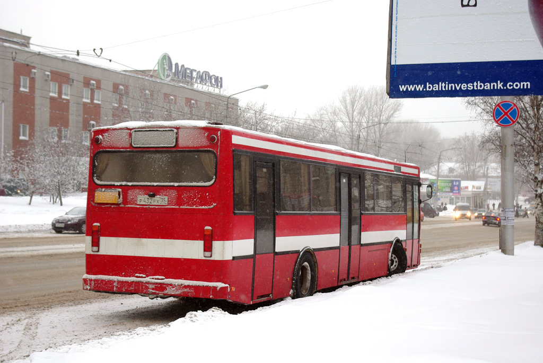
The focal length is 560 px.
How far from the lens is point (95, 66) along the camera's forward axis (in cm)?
5891

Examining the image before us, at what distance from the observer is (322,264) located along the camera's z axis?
10.5 metres

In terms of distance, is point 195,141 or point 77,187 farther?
point 77,187

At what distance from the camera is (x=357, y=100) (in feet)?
234

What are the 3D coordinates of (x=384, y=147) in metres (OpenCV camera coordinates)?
(15.41, -4.69, 76.00)

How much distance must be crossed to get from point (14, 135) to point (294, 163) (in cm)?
5106

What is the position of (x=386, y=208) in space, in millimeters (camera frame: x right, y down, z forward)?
(2806, 658, 13586)

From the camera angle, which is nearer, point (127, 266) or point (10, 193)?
point (127, 266)

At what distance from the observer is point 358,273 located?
40.0 ft

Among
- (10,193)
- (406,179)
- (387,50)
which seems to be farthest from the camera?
(10,193)

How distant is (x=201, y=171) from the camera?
25.9 ft

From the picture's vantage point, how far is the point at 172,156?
810cm

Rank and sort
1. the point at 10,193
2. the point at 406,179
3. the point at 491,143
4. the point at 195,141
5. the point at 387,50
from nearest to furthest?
the point at 195,141, the point at 387,50, the point at 406,179, the point at 491,143, the point at 10,193

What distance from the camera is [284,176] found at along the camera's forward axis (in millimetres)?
9297

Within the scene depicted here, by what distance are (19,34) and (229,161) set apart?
2122 inches

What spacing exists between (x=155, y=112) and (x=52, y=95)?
16.4 m

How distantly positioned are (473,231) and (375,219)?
30.0 m

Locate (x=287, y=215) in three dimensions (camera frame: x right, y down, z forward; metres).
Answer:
(0.26, 0.57, 9.29)

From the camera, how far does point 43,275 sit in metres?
12.4

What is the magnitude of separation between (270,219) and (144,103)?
4374 cm

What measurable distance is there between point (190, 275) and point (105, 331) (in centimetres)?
132

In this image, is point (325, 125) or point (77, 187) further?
point (325, 125)

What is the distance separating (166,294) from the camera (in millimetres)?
7852
